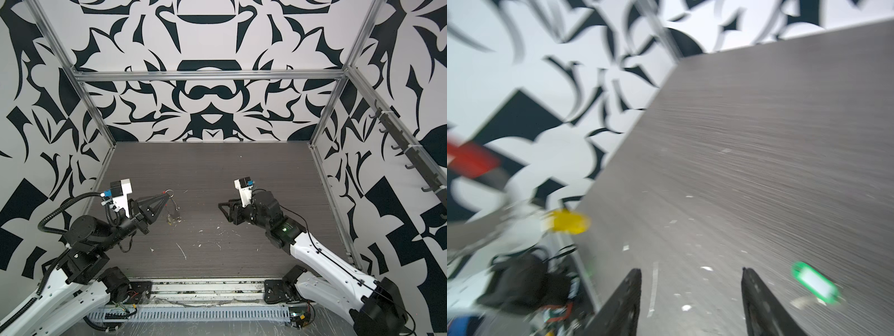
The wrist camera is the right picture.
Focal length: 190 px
Compute the left/right, up/down and forward/back components of the move to the green key at x=815, y=282, in the hand frame.
=> 5.8 in right, then 4.8 in down, then 3.1 in forward
